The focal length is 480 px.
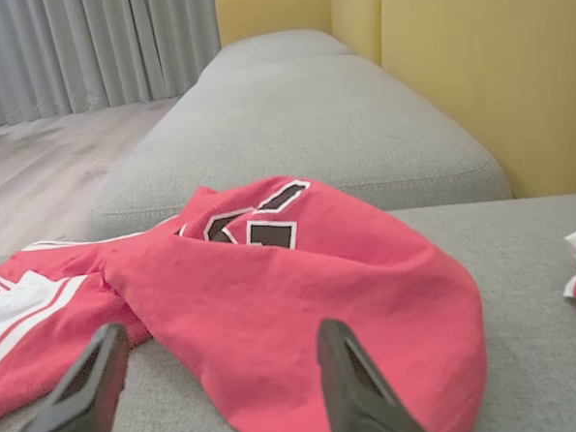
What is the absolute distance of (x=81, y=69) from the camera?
11.528ft

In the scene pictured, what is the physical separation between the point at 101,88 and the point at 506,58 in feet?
11.150

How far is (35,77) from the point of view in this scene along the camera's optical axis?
11.505 ft

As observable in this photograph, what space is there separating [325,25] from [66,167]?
150.2 cm

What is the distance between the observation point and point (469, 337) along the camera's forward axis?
19.0 centimetres

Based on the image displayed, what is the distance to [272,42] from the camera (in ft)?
7.079

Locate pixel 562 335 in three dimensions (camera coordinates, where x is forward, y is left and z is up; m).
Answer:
(0.237, -0.129, -0.057)

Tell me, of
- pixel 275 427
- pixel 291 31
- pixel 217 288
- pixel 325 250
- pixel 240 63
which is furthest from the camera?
pixel 291 31

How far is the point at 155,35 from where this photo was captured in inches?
136.76

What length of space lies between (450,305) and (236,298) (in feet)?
0.307

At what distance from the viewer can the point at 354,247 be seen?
246 mm

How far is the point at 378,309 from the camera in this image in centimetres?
21.0

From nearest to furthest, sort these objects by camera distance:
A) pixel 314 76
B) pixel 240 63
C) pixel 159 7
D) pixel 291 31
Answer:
pixel 314 76 → pixel 240 63 → pixel 291 31 → pixel 159 7

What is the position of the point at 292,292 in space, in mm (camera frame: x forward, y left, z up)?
(226, -2, -36)

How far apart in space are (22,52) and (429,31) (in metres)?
3.365

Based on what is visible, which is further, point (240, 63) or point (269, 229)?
point (240, 63)

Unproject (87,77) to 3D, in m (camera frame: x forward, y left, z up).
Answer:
(3.534, 1.477, 1.019)

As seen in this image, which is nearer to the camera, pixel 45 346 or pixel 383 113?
pixel 45 346

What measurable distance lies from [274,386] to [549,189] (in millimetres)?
525

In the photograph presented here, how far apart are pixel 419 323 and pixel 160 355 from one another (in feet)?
0.424

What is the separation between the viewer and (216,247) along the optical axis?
239mm

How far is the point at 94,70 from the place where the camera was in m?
3.525

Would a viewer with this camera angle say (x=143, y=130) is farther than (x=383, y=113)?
Yes
